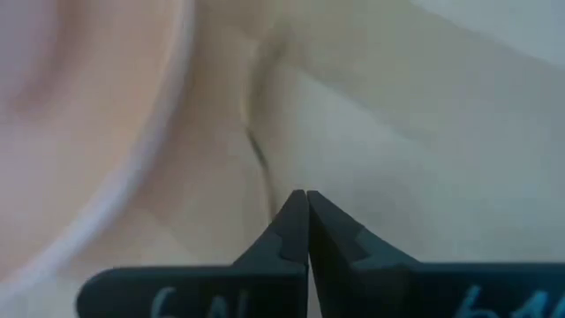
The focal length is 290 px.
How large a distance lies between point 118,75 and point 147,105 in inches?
1.12

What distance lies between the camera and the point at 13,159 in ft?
0.551

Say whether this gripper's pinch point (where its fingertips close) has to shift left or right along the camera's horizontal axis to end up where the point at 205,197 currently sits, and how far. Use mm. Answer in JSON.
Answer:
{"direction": "left", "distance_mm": 47}

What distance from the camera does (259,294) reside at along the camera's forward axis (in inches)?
1.39

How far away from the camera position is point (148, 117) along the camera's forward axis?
0.478 ft

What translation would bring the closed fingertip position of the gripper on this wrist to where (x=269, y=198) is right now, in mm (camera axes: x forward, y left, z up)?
(21, 16, 1)

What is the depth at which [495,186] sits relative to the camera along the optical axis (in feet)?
0.366

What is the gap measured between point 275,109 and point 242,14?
2.13 inches

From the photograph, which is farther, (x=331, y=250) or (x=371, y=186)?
(x=371, y=186)

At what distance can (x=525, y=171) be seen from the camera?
0.110m

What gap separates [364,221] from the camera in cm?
12.1

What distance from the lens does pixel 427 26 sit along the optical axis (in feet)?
0.421

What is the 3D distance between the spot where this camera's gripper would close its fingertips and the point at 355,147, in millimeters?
36

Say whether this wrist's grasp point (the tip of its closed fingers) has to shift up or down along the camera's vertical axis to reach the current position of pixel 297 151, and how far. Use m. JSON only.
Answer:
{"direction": "up", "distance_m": 0.022}

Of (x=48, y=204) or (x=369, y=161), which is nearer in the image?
(x=369, y=161)

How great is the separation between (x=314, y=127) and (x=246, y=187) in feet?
0.137

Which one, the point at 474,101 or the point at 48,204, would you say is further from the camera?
the point at 48,204

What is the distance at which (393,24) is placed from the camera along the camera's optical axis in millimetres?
132

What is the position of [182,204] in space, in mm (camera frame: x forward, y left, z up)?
(141, 49, -22)

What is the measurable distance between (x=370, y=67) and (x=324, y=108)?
1.09 inches

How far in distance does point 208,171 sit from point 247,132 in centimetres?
2.7

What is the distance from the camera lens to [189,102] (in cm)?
14.3

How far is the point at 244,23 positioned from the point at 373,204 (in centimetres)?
10.8

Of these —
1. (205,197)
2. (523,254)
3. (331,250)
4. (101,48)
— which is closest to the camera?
(331,250)

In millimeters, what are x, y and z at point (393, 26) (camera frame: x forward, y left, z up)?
(132, -51, 61)

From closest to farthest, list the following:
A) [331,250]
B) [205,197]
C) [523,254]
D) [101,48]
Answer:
[331,250]
[523,254]
[205,197]
[101,48]

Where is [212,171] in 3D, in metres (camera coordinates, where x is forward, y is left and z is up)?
(0.139, 0.034, -0.006)
